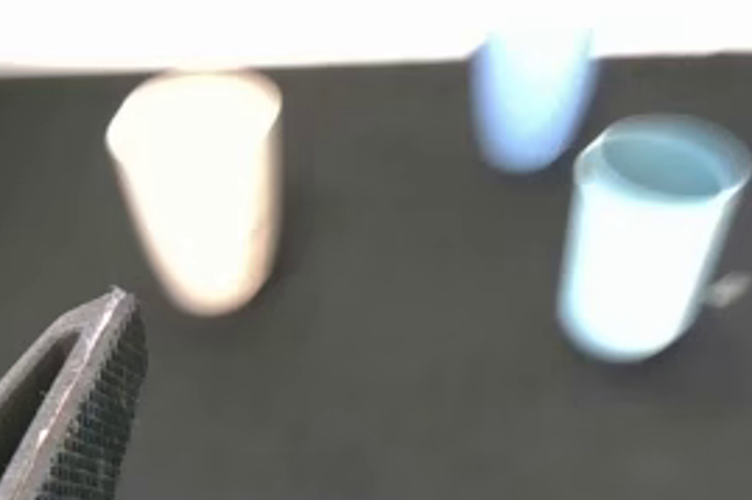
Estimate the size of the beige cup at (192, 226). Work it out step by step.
Real span ≈ 12.5 cm
Edges: (192, 74), (192, 311)
Apparent span = 311 - 74 = 237 px
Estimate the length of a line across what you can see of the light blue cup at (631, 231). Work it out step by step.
Real span ≈ 7.2 cm
Edges: (573, 209), (714, 263)
Apparent span = √((714 - 573)² + (263 - 209)²) = 151 px
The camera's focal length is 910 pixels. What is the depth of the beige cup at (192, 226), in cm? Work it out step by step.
Depth = focal length × real span / apparent span = 910 × 12.5 / 237 = 48.0 cm
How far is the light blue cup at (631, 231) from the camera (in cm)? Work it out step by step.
Depth = focal length × real span / apparent span = 910 × 7.2 / 151 = 43.4 cm
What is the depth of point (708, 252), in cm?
42.7
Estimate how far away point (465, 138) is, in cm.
62.3
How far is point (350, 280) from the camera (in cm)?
52.0
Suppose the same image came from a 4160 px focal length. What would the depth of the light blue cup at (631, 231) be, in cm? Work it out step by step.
Depth = focal length × real span / apparent span = 4160 × 7.2 / 151 = 198.4 cm
